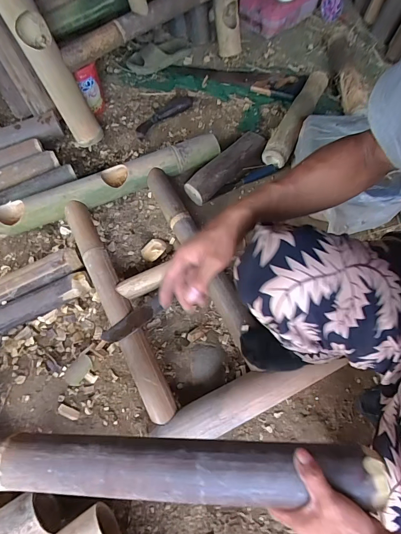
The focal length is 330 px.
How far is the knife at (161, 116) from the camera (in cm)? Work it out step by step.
Edge pixels: (136, 132), (191, 97)
Physical span parallel to the image plane ≈ 20.9 cm
Span in the image = √((191 - 136)² + (132 - 97)²) = 65 px
Depth = focal length · physical span / span in the image = 330 · 20.9 / 65 = 106.1 cm
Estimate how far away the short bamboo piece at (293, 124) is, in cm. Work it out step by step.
Edge pixels: (319, 70), (269, 165)
Physical span parallel to the image plane ≈ 32.9 cm
Span in the image = √((319 - 269)² + (165 - 70)²) = 107 px
Depth = focal length · physical span / span in the image = 330 · 32.9 / 107 = 101.5 cm
